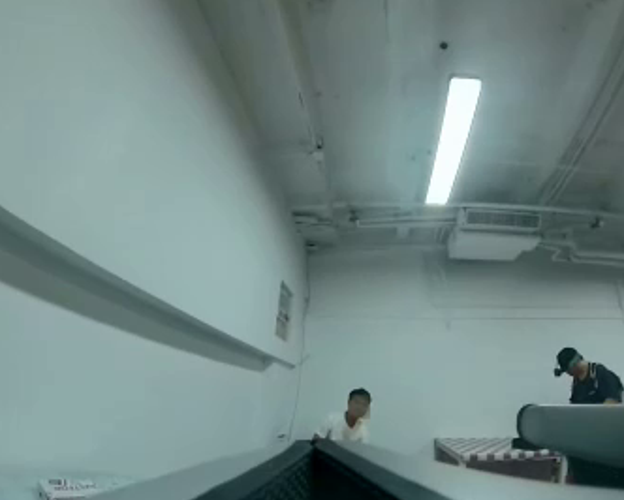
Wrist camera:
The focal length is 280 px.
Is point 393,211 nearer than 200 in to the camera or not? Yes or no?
Yes.
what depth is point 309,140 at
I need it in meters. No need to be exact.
2.37 m.
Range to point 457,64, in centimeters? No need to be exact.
187 cm.
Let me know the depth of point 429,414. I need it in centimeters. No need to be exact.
274 cm.
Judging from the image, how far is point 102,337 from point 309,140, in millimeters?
2064 mm.
